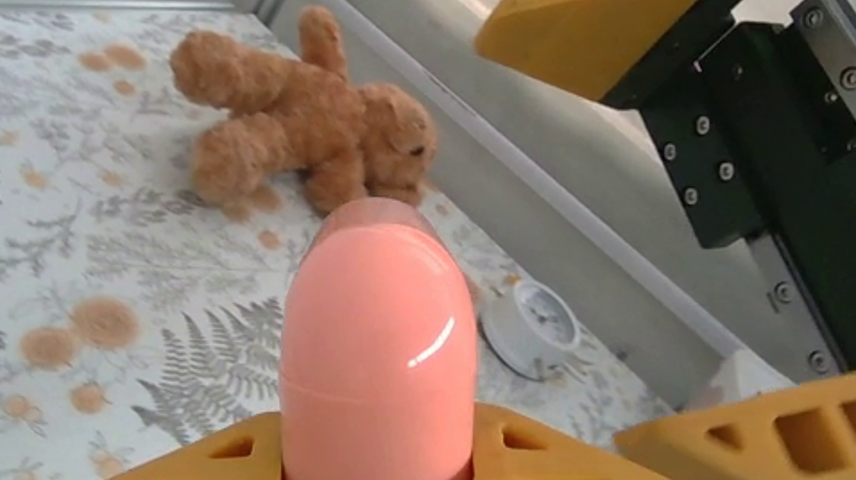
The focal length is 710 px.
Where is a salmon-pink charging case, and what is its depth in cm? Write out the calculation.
Pixel: (380, 342)
Edges: (282, 405), (473, 405)
Apparent size = 473 - 282 = 191 px
Physical size ~ 1.9 cm
Distance from the camera = focal length * physical size / apparent size = 710 * 1.9 / 191 = 7.1 cm
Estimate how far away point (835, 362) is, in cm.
17.9
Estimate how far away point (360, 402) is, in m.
0.066
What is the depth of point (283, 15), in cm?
98.3
